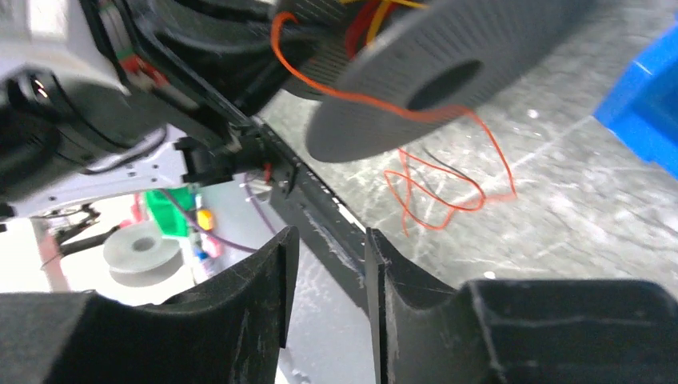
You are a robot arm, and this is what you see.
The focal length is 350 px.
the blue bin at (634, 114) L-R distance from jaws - right by 171 mm
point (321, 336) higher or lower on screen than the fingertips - lower
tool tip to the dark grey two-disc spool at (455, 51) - 111 mm
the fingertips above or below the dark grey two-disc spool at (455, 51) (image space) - below
